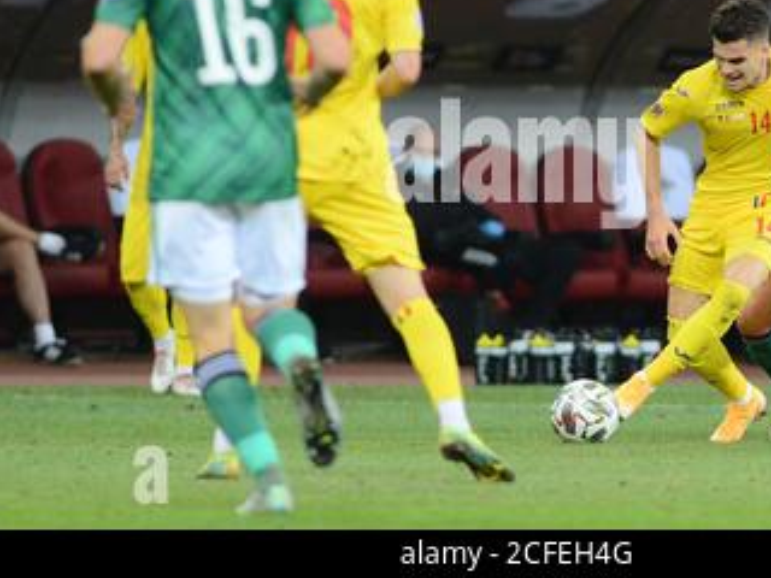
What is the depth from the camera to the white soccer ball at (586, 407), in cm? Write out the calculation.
Edges: (551, 411), (620, 412)
Actual size parallel to the image plane ≈ 26.8 cm
Size in the image = sqrt((620 - 551)^2 + (412 - 411)^2) = 69 px
Focal length ≈ 2980 px
Distance from the camera = focal length * actual size / size in the image = 2980 * 26.8 / 69 = 1157.4 cm
